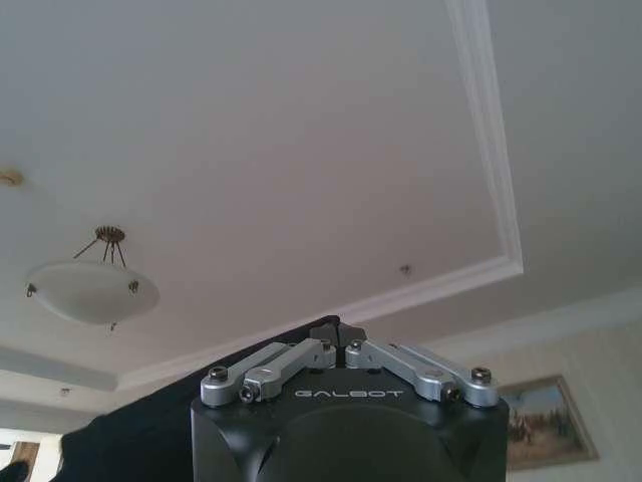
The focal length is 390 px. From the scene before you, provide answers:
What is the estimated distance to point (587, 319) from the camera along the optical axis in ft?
9.376

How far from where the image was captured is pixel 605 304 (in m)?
2.817

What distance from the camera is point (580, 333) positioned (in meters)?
2.860

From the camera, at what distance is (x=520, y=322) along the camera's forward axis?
3046 millimetres

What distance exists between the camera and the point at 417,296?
273.1cm
